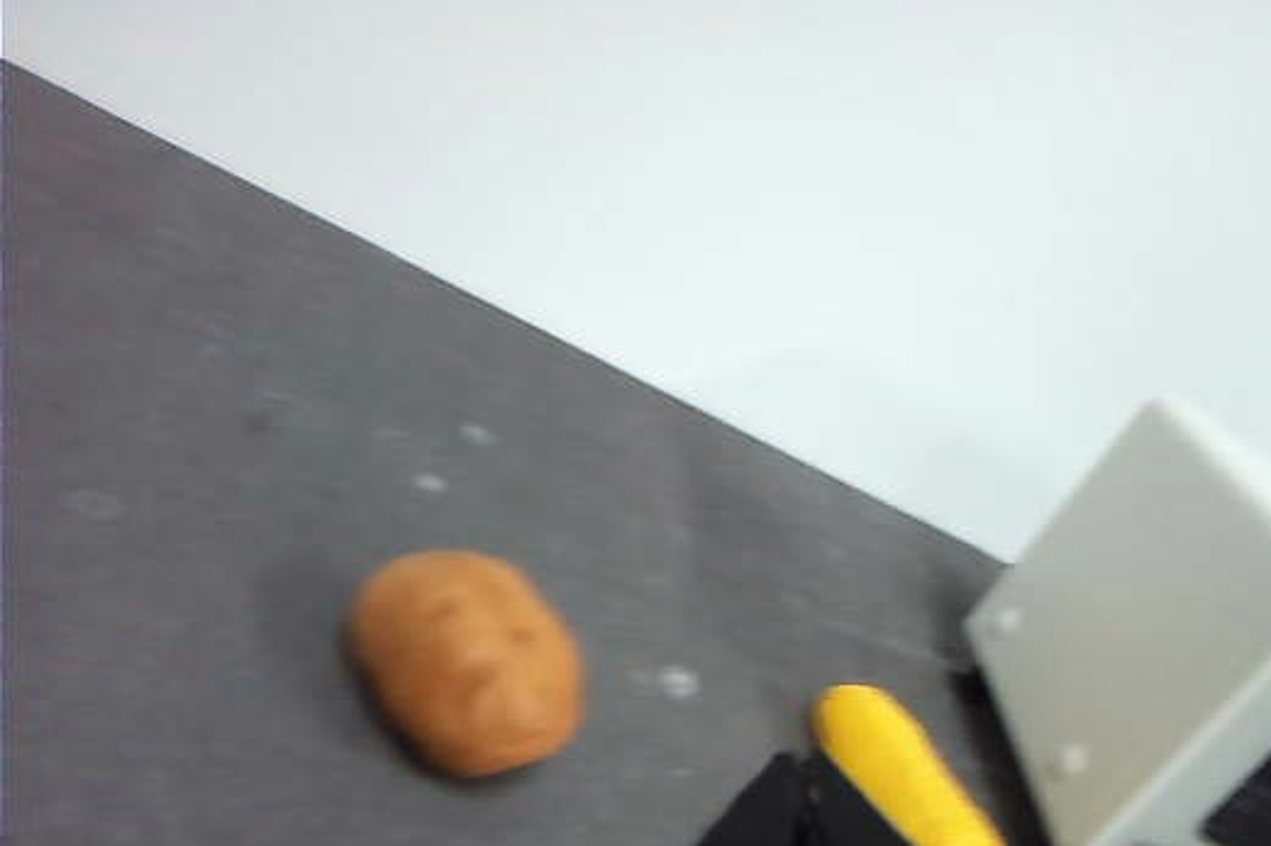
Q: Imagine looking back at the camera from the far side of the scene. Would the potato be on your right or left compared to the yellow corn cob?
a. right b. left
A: a.
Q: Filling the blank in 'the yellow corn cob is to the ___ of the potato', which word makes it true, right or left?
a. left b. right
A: b.
